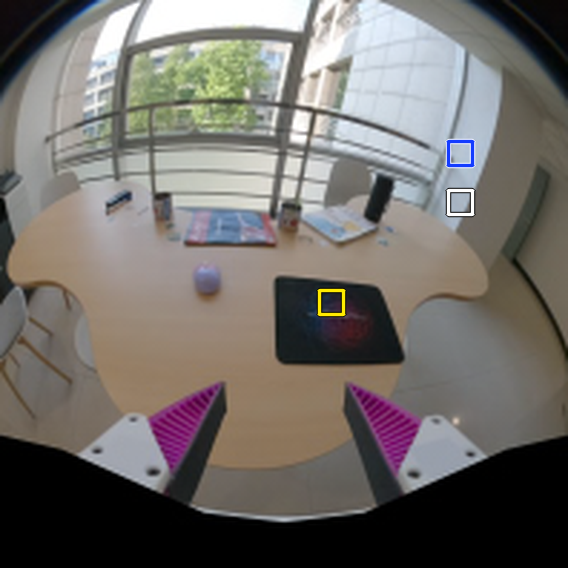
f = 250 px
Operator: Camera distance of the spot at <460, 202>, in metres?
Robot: 1.74
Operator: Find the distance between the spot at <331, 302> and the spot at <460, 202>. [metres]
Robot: 2.01
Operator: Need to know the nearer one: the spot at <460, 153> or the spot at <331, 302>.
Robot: spot at <331, 302>
